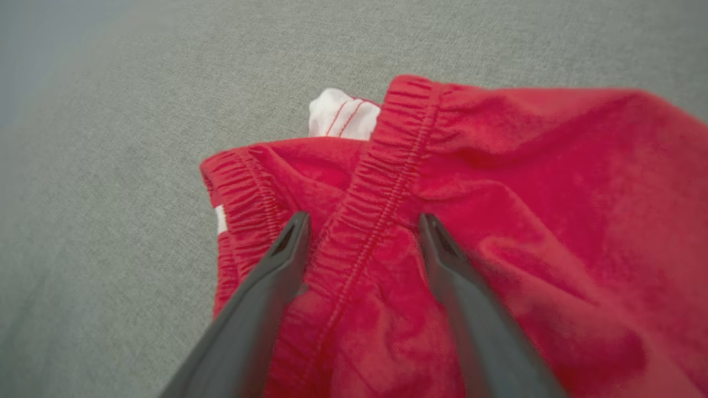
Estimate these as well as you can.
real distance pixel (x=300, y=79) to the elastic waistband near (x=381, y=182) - 11.6 cm
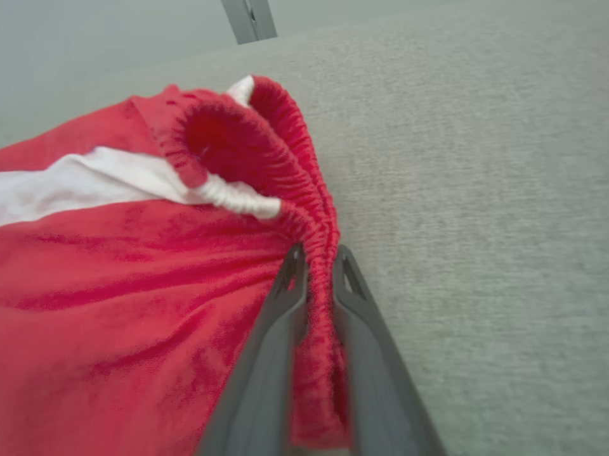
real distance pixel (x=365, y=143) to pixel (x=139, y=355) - 12.5 cm
